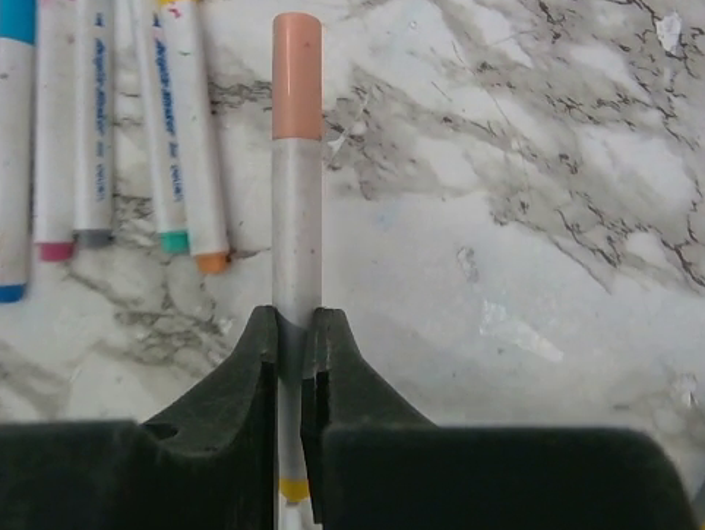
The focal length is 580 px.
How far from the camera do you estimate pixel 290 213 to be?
0.139 meters

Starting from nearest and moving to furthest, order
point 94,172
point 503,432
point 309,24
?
point 503,432 → point 309,24 → point 94,172

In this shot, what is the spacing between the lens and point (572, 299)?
0.661ft

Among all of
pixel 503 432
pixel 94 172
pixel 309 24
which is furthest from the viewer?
pixel 94 172

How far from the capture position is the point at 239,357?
106 millimetres

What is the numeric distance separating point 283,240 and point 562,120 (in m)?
0.115

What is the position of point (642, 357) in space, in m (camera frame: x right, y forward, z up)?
(0.099, 0.202, -0.032)

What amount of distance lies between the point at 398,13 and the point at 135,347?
0.494ft

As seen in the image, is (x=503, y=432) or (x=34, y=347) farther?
(x=34, y=347)

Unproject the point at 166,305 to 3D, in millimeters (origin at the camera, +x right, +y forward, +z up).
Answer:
(-67, 205, -14)

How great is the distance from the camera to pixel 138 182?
7.98 inches

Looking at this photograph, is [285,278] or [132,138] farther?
[132,138]

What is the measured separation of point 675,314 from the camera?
0.201 m

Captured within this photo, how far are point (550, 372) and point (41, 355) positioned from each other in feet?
0.600

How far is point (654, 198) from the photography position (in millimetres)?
199

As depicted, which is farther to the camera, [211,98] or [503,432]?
[211,98]

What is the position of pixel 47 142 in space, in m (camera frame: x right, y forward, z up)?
(-0.105, 0.191, 0.042)

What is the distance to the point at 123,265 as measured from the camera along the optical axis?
0.204 metres

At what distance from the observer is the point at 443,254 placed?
20.1 cm

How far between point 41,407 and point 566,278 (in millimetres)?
194

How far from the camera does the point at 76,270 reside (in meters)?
0.205

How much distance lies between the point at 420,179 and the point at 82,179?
0.116 meters

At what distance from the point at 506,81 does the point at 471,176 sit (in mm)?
35
